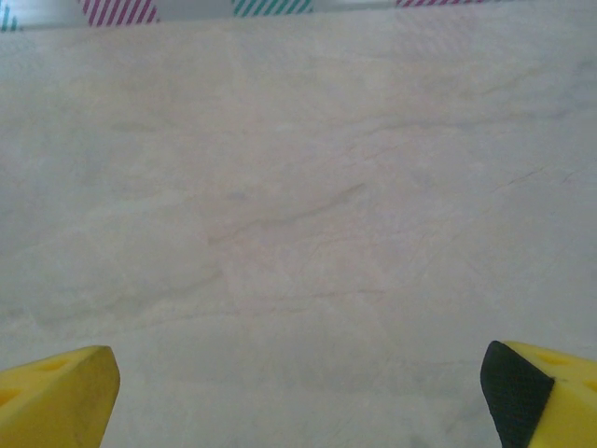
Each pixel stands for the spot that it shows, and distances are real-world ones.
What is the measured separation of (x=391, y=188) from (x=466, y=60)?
0.515 feet

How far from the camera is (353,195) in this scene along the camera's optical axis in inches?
8.30

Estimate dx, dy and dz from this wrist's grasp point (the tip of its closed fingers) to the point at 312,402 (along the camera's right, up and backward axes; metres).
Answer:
(0.006, -0.035, -0.052)

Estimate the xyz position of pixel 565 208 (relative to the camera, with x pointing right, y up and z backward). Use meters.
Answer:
(0.143, 0.009, -0.191)

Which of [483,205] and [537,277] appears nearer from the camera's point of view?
[537,277]

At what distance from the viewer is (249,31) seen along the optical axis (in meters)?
0.358

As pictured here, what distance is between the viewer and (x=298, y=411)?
143 millimetres

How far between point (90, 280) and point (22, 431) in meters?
0.141

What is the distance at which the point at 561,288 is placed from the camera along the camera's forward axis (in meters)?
0.164

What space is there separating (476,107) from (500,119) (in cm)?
1.9

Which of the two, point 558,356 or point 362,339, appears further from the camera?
point 362,339

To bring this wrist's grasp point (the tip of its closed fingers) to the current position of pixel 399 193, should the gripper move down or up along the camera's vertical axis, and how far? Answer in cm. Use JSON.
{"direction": "up", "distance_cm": 5.3}

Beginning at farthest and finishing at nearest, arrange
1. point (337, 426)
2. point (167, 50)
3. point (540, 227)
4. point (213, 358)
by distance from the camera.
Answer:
point (167, 50), point (540, 227), point (213, 358), point (337, 426)

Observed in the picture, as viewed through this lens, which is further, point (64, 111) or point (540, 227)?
point (64, 111)

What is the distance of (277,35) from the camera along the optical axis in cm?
34.8

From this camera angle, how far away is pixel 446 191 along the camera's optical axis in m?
0.206

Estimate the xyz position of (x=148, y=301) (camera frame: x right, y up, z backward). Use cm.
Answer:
(-7.2, -3.7, -18.0)

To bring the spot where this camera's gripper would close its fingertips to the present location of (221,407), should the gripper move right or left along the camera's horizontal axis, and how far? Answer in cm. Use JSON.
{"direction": "left", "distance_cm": 3.1}

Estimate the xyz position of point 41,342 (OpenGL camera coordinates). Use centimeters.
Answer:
(-12.0, -5.5, -17.2)

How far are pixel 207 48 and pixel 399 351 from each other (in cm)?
31.8

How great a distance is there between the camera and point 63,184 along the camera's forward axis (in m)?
0.241

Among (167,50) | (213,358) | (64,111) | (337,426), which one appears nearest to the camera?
(337,426)

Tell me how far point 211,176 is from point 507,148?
0.184 meters

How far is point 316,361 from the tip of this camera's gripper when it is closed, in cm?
6.6

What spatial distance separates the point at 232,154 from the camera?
0.798ft

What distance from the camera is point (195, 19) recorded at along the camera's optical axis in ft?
1.325

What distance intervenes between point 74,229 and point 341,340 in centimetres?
16.8
